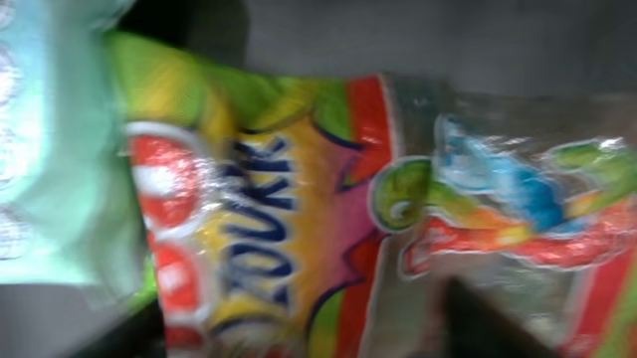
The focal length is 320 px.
the candy bag at (x=300, y=199) vs point (x=198, y=21) nearer	candy bag at (x=300, y=199)
3D dist point (x=198, y=21) to the candy bag at (x=300, y=199) (centimeters)	5.8
real distance point (x=80, y=258) to point (x=121, y=58) (centimeters)	4.3
depth reading for point (x=80, y=258) (centimeters)	6.9
point (x=52, y=85) distance from viewpoint (centimeters)	6.1
point (x=306, y=241) depth (centimeters)	6.5
depth of point (x=39, y=126) (centimeters)	6.2
